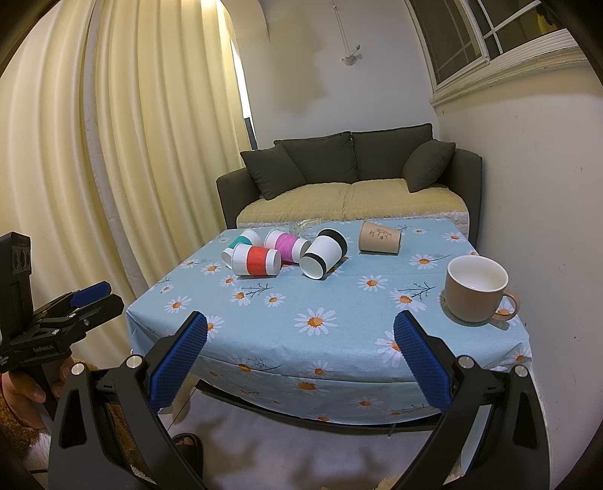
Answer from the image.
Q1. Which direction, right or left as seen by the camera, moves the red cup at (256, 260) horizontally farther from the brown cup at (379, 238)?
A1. left

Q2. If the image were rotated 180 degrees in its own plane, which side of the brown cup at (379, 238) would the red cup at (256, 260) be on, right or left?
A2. right

